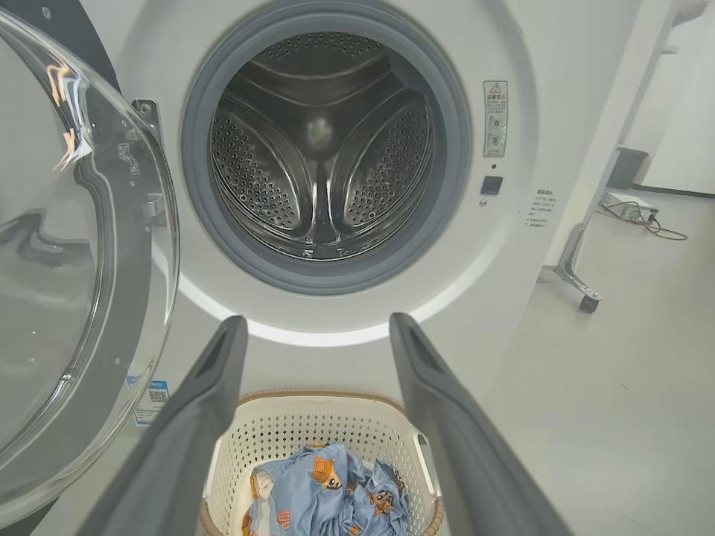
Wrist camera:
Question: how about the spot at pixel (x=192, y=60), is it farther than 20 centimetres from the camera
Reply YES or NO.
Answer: YES.

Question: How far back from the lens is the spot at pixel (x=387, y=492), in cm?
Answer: 48.2

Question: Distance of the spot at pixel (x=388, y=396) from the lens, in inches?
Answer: 22.8

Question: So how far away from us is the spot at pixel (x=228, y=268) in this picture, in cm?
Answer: 47.1

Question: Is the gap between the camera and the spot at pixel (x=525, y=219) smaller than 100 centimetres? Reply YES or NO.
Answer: YES.

